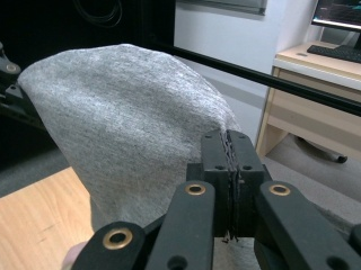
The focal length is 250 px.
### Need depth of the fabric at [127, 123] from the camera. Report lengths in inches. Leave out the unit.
4.9

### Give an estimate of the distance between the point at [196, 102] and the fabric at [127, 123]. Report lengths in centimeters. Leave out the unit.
3.7

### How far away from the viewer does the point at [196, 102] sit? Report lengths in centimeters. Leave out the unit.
11.5

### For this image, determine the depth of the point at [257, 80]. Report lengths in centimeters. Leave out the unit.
101.8

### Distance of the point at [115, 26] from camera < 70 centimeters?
No

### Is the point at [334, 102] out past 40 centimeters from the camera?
Yes

